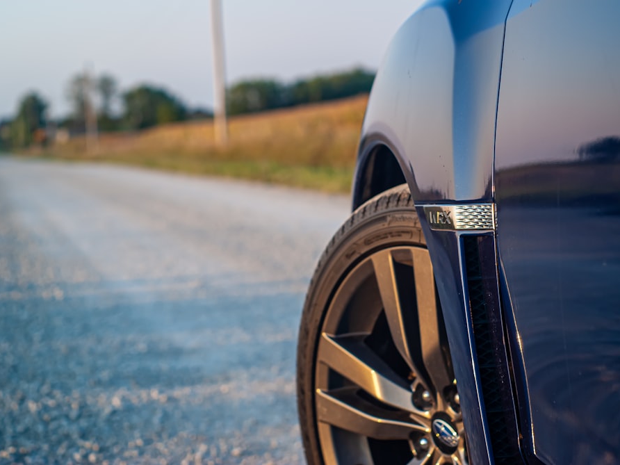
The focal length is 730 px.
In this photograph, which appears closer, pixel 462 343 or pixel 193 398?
pixel 462 343

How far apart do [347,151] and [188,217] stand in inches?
278

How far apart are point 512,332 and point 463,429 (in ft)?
1.13

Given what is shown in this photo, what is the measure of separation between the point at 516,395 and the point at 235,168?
16.8 meters

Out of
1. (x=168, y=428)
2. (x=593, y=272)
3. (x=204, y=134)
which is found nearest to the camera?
(x=593, y=272)

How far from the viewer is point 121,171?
25.5 m

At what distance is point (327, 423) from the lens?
1832 mm

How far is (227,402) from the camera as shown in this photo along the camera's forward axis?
10.1ft

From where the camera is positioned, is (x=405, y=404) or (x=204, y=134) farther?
(x=204, y=134)

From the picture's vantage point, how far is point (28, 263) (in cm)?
667

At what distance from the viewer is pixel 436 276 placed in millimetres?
1490

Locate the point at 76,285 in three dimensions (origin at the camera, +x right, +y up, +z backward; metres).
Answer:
(-1.80, -0.41, -5.62)

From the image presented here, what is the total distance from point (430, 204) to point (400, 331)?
35 cm

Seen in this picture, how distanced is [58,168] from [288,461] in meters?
32.6

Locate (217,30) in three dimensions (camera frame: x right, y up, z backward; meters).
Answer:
(-3.10, 6.78, -24.45)

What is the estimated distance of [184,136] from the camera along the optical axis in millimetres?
41326

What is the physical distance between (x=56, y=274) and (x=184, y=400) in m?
3.35

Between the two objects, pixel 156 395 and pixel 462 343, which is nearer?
pixel 462 343

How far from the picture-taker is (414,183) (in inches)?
62.7

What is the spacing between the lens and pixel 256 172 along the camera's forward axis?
16.1 m

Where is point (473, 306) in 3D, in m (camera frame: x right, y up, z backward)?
(0.31, -0.14, -1.39)

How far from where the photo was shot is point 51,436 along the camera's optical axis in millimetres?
2806

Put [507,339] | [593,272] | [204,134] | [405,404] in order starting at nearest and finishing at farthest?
[593,272], [507,339], [405,404], [204,134]
